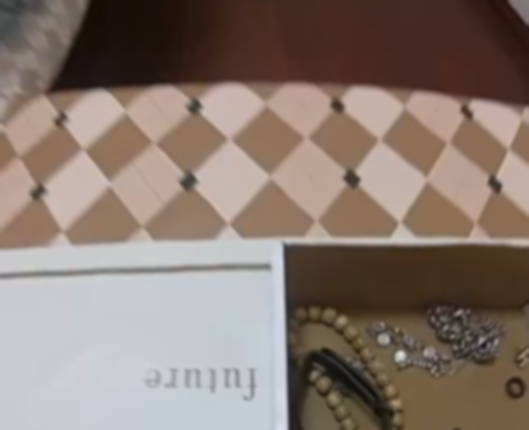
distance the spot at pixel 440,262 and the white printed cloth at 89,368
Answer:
Roughly 21.4 cm
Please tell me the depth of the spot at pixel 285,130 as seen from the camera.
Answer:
Roughly 39.7 cm
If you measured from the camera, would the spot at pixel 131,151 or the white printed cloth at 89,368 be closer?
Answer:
The white printed cloth at 89,368
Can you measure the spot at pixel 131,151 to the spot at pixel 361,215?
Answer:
Roughly 18.6 cm
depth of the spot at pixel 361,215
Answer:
Roughly 34.6 cm
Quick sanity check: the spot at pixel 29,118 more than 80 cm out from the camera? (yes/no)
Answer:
No
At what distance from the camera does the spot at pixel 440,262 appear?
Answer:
Roughly 25.8 cm
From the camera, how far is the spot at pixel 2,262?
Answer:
Roughly 32.2 cm
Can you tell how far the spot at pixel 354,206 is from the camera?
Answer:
Roughly 35.1 cm
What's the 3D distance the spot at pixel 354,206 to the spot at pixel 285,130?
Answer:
Roughly 9.1 cm
